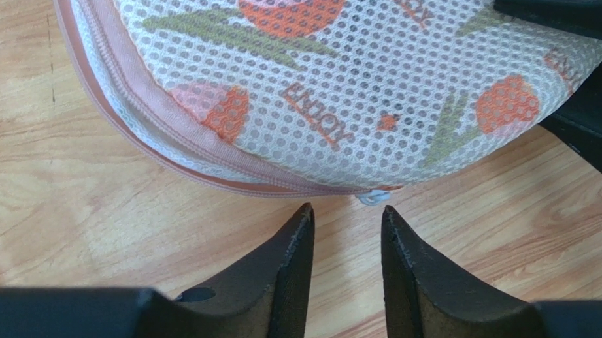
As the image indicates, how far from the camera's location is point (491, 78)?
0.12 metres

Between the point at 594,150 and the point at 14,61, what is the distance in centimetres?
20.7

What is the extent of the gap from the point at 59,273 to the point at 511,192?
193 mm

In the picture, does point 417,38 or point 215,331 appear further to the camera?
point 417,38

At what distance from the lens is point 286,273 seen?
90 millimetres

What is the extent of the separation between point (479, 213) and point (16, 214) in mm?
189

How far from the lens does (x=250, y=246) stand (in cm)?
18.0

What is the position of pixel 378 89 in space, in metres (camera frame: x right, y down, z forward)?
(0.022, -0.023, 0.118)

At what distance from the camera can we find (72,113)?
6.74 inches

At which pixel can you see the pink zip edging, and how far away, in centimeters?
(153,109), 11.8 centimeters

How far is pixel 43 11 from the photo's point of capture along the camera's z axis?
0.552 ft

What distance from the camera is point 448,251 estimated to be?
0.19 meters

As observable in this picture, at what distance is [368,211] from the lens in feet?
0.60

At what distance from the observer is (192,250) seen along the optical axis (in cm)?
17.8

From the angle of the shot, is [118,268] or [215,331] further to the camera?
[118,268]

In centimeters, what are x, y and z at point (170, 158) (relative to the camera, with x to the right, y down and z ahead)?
(-3.9, -0.3, 13.3)

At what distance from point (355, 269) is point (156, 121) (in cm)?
10.6

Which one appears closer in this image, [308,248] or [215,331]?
[215,331]
